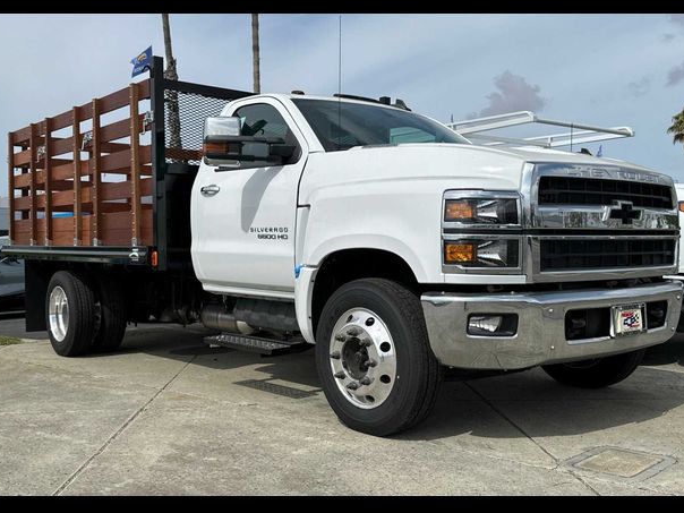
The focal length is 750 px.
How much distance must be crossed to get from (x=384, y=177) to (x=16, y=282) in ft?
30.7

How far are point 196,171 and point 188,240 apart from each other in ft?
2.00

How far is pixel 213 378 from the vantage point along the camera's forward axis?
20.7 feet

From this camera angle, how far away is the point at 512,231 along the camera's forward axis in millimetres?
3908

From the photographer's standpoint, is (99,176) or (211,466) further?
(99,176)

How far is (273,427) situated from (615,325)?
2.13 meters

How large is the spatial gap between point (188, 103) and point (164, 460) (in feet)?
12.1

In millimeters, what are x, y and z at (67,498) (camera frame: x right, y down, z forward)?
(-1252, 1105, 3407)

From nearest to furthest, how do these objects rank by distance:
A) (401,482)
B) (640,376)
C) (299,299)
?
(401,482)
(299,299)
(640,376)

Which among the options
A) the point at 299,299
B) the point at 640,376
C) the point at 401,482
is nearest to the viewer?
the point at 401,482

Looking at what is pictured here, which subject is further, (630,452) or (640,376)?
(640,376)

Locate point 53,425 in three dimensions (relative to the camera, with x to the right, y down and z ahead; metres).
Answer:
(-1.83, 1.07, 4.75)

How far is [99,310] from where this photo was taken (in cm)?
761

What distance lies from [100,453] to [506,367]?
2.27 meters

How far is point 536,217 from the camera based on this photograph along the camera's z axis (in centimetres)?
394

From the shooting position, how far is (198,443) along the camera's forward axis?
4284mm

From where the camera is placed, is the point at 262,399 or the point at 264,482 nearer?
the point at 264,482

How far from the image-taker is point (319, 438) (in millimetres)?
4359

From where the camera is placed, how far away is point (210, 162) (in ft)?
17.5

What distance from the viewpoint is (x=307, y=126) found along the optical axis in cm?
520

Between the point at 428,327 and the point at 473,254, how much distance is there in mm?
461

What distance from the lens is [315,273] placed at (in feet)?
15.7

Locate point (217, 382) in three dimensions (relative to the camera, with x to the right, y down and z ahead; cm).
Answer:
(-102, 103, 614)
